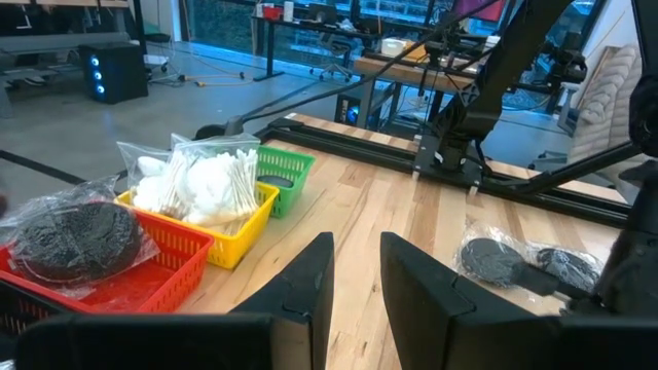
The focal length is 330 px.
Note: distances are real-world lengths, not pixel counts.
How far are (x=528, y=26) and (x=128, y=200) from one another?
53.9 cm

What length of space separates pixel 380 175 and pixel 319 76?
13.682ft

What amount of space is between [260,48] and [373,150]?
14.975 feet

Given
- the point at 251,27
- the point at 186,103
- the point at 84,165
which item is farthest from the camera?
the point at 251,27

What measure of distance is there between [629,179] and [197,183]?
41.6 centimetres

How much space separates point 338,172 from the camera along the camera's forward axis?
0.617 meters

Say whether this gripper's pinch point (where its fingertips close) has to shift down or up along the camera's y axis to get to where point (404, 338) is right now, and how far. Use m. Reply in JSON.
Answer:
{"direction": "down", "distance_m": 0.018}

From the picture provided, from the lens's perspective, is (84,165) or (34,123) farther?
(34,123)

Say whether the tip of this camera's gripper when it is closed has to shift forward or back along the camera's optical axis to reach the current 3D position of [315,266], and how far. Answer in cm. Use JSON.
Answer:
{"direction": "back", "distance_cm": 3.2}

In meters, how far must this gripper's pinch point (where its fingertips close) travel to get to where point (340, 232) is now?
0.350

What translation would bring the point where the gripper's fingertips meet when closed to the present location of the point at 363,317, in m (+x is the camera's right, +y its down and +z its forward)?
(0.023, 0.112, 0.228)

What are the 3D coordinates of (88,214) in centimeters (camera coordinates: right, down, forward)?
(-23.3, 2.5, 31.7)

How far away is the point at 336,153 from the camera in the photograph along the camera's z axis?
681 millimetres

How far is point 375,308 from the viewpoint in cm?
34.9

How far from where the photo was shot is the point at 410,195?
0.572 meters

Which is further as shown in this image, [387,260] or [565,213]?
[565,213]

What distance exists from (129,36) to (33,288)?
4.014m

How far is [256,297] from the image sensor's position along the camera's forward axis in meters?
0.063

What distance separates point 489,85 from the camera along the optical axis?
0.505m

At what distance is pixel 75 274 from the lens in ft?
1.004

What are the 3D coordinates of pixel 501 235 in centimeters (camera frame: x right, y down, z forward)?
(25.1, 7.1, 48.9)

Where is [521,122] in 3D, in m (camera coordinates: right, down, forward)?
(2.276, -0.778, 3.944)

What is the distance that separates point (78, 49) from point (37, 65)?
63.2 cm

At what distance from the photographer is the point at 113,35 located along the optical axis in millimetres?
3249

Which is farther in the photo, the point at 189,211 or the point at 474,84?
the point at 474,84

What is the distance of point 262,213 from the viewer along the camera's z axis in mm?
394

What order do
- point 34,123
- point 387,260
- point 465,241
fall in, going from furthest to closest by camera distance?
1. point 34,123
2. point 465,241
3. point 387,260
